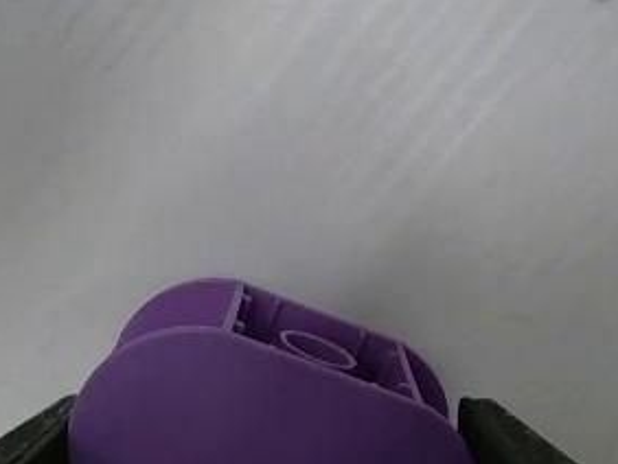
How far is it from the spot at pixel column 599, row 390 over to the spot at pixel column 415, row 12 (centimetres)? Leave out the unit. 7.5
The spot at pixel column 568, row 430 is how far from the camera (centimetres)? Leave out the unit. 15.7
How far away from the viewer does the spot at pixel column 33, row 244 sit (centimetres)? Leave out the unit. 15.3
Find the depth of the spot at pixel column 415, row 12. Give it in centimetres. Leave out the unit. 14.6
